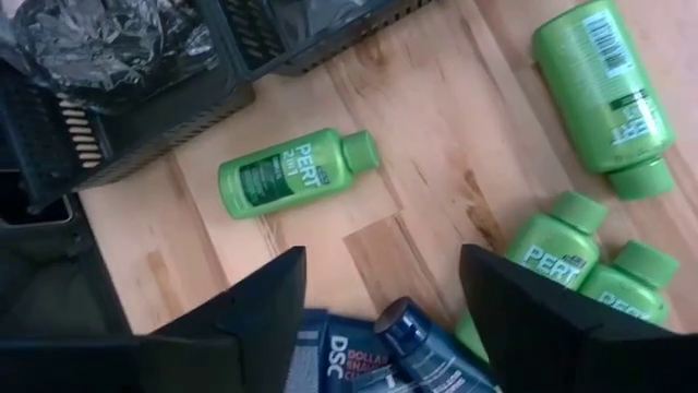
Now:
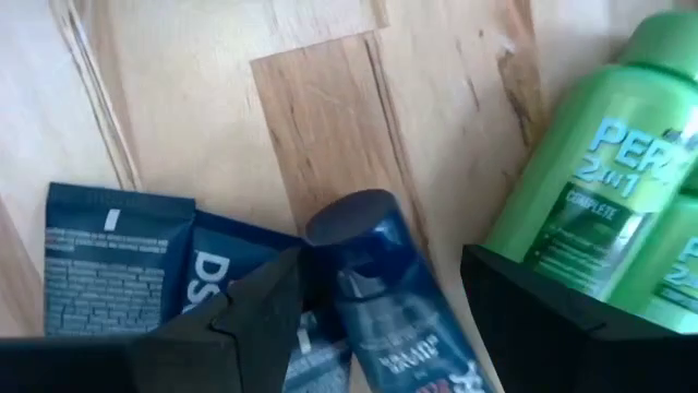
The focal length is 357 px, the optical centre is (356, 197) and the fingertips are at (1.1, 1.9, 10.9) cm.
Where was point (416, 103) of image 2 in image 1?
[427, 242]
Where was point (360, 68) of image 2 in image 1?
[395, 230]
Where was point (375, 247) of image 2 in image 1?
[403, 327]
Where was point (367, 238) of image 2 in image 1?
[398, 324]
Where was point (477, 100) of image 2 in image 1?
[460, 235]
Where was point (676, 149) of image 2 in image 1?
[570, 266]
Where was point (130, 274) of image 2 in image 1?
[302, 350]
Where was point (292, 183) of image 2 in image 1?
[373, 294]
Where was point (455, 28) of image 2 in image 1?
[439, 202]
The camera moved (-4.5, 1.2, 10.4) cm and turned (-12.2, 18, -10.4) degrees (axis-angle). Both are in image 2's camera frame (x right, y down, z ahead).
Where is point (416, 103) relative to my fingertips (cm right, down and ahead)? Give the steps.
Same point in image 1: (427, 242)
Lens distortion: small
Without the rotation = (427, 242) rotated by (12.2, -18, 10.4) degrees = (312, 167)
Shift in x = 312 - 416 = -104 px
Pixels from centre = 312 - 356 = -44 px
Depth = (focal length * move right - pixels from centre * move ahead) / shift = (357 * (-4.5) - (-44) * 10.4) / (-104) = (-1606.5 - (-457.6)) / (-104) = -1148.9 / (-104) = 11.0 cm
Right of the camera = (x - centre x) * depth / focal length = (416 - 356) * 11.0 / 357 = 1.8 cm
Down from the camera = (y - centre y) * depth / focal length = (103 - 197) * 11.0 / 357 = -2.9 cm
Offset = (right, down, depth) - fingertips = (1.8, -2.9, 11.0) - (1.1, 1.9, 10.9) = (0.7, -4.8, 0.1) cm
Would closing now pinch that exact spot? no
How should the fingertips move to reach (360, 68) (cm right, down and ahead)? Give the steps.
Same point in image 1: (395, 230)
Lens distortion: small
Without the rotation = (395, 230) rotated by (12.2, -18, 10.4) degrees = (282, 150)
Shift in y = 150 - 68 = 82 px
Pixels from centre = 150 - 197 = -47 px
Depth = (focal length * move down - pixels from centre * move ahead) / shift = (357 * 1.2 - (-47) * 10.4) / 82 = (428.4 - (-488.8)) / 82 = 917.2 / 82 = 11.2 cm
Right of the camera = (x - centre x) * depth / focal length = (360 - 356) * 11.2 / 357 = 0.1 cm
Down from the camera = (y - centre y) * depth / focal length = (68 - 197) * 11.2 / 357 = -4.0 cm
Offset = (right, down, depth) - fingertips = (0.1, -4.0, 11.2) - (1.1, 1.9, 10.9) = (-1.0, -5.9, 0.3) cm
Would closing now pinch that exact spot? no
